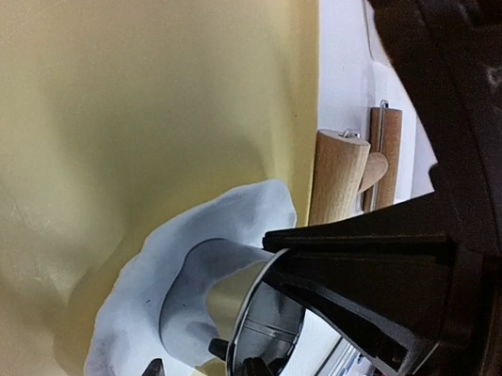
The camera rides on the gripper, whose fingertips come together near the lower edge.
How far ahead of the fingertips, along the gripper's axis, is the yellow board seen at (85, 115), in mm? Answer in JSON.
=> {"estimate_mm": 26}
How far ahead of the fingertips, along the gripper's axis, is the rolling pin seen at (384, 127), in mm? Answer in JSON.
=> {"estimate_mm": 199}
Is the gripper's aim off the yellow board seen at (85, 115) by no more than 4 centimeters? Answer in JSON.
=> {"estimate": false}
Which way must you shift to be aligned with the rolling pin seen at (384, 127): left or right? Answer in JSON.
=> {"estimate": "right"}
